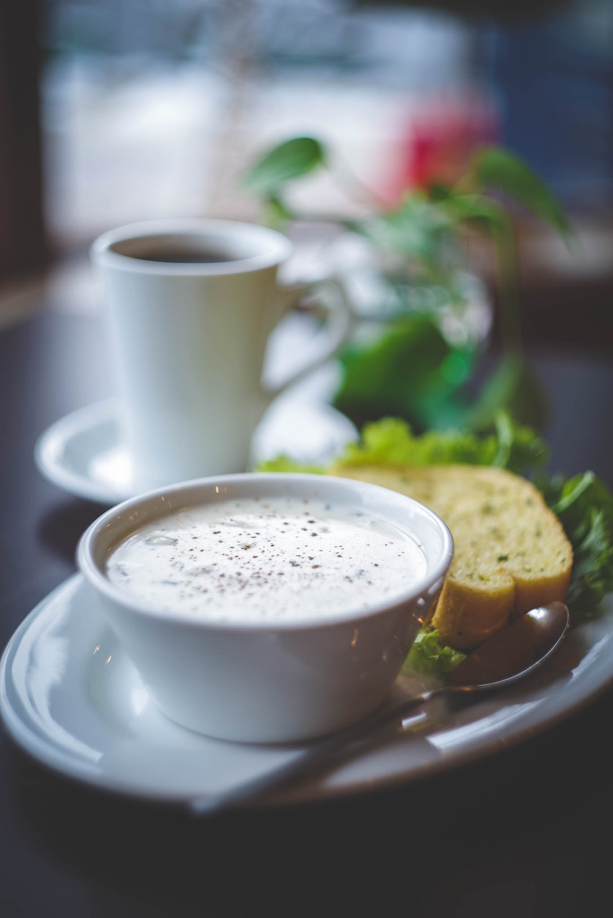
If I drew a straight line from the silver spoon seen at column 460, row 685 to the coffee mug saucer seen at column 108, row 457, how long would it be? Tell me briefly.
That's roughly 0.231 m.
will need to grip the white coffee mug seen at column 196, row 339, how wide is it
Tell me briefly.
About 0.107 m, judging by the image.
What is the length of the coffee mug saucer seen at column 108, row 457 at its widest or tallest, whichever is longer? Tell me briefly.
I make the coffee mug saucer seen at column 108, row 457 about 0.146 m.
